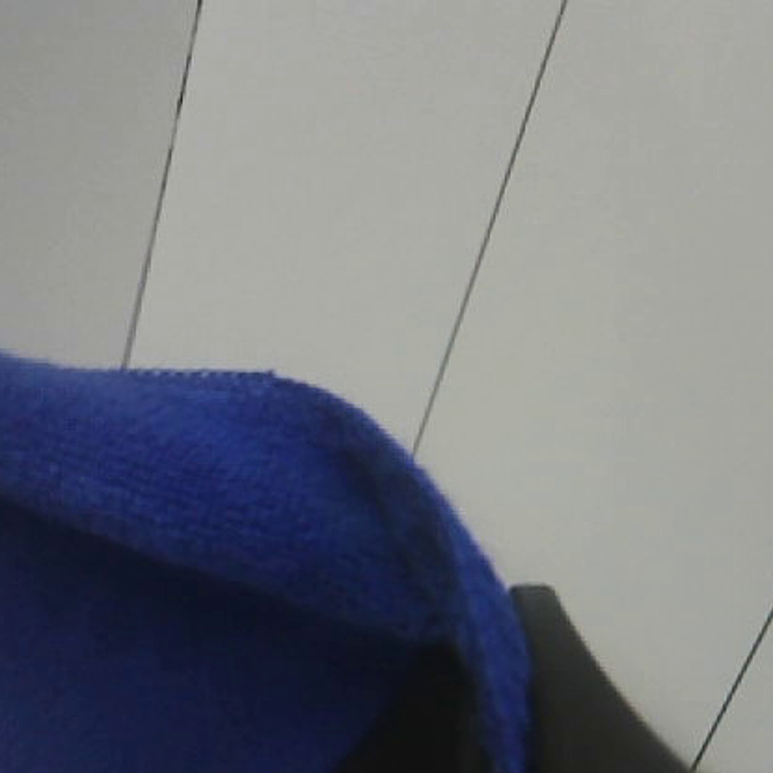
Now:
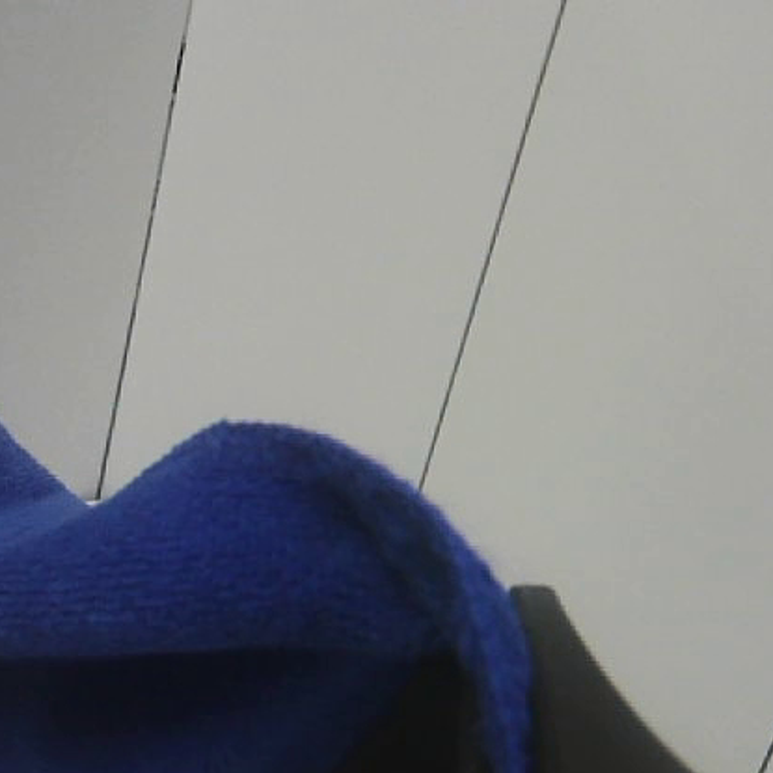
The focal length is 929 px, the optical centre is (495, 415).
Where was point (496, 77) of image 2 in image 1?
[489, 78]
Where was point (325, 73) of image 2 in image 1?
[327, 66]
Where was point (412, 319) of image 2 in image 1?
[404, 299]
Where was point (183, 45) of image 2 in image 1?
[192, 30]
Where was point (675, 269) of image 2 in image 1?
[647, 264]
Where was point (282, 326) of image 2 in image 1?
[281, 301]
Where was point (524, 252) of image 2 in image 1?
[510, 242]
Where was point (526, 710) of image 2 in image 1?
on the gripper
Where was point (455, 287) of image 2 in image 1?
[445, 272]
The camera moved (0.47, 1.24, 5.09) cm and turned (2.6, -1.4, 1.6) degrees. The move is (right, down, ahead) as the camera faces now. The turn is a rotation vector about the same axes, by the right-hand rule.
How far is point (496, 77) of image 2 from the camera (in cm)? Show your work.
Match in image 1: (489, 78)
Lens distortion: small
With the camera's turn undone = (489, 78) rotated by (-2.6, 1.4, -1.6) degrees = (503, 125)
Disparity in y = 125 − 77 = 48 px
Pixels from centre = 125 − 415 = -290 px
Depth = (focal length × move down − pixels from centre × move ahead) ÷ disparity = (929 × 1.24 − (-290) × 5.09) ÷ 48 = (1151.96 − (-1476.1)) ÷ 48 = 2628.06 ÷ 48 = 54.8 cm
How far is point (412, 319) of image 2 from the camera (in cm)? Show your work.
Match in image 1: (404, 299)
Lens distortion: small
With the camera's turn undone = (404, 299) rotated by (-2.6, 1.4, -1.6) degrees = (425, 344)
Disparity in y = 344 − 319 = 25 px
Pixels from centre = 344 − 415 = -71 px
Depth = (focal length × move down − pixels from centre × move ahead) ÷ disparity = (929 × 1.24 − (-71) × 5.09) ÷ 25 = (1151.96 − (-361.39)) ÷ 25 = 1513.35 ÷ 25 = 60.5 cm
